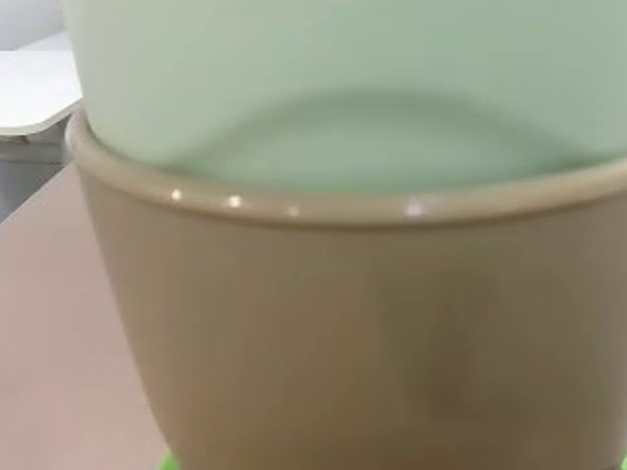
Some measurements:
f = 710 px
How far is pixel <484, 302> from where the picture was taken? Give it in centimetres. 6.5 centimetres
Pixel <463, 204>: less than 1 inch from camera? No
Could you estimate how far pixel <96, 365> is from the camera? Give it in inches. 18.5 inches
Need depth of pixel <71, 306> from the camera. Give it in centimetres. 53.3 centimetres
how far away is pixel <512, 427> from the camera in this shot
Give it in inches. 2.9 inches
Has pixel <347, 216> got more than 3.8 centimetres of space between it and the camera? Yes
